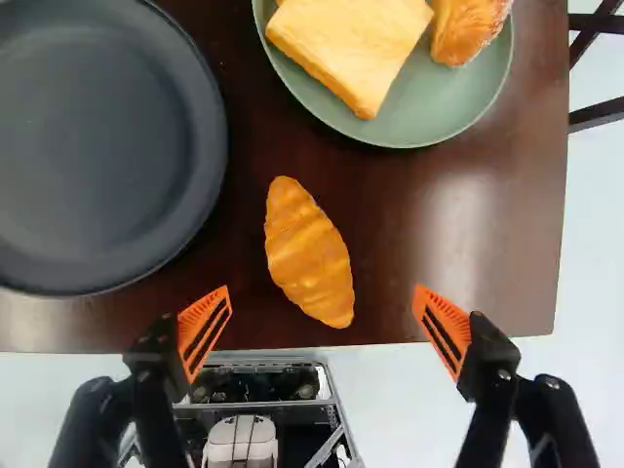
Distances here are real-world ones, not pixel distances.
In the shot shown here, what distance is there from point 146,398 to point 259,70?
0.823 feet

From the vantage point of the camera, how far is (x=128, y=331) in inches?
7.98

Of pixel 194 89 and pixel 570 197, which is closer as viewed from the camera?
pixel 194 89

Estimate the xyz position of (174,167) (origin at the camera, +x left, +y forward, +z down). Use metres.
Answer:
(0.126, 0.196, -0.065)

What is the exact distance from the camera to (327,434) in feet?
2.13

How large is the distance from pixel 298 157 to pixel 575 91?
1.69 metres

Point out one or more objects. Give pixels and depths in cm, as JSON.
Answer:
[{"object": "bread slice", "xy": [351, 43], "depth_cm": 19.2}, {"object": "green plate", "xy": [420, 122], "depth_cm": 22.8}, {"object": "golden-brown croissant", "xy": [308, 253], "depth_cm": 18.0}, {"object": "black round plate", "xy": [97, 146], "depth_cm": 18.7}]

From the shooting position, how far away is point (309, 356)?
980mm

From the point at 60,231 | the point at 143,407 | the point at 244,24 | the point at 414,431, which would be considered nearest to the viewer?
the point at 143,407

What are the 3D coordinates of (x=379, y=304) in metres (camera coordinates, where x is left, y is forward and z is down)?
(-0.060, 0.239, 0.063)

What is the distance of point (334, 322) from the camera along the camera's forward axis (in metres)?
0.20

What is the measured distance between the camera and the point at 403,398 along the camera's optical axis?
106.1cm

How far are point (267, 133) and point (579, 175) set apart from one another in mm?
1610

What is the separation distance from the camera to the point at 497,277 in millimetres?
260

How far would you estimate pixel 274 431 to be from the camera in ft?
1.94

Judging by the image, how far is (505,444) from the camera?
0.262ft

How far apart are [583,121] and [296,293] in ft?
2.00

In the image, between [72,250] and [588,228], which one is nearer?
[72,250]
